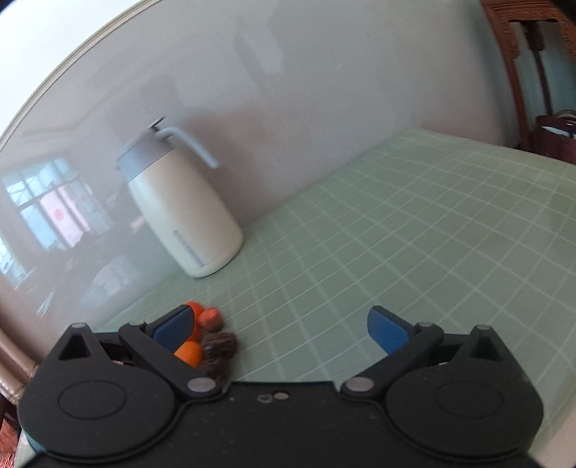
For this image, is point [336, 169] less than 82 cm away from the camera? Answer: yes
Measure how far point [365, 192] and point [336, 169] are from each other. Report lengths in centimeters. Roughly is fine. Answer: 14 cm
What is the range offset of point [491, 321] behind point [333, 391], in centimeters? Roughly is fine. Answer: 10 cm
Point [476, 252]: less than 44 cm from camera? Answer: yes
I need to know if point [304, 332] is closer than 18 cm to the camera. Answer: no
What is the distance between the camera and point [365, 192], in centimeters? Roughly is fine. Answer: 41 cm
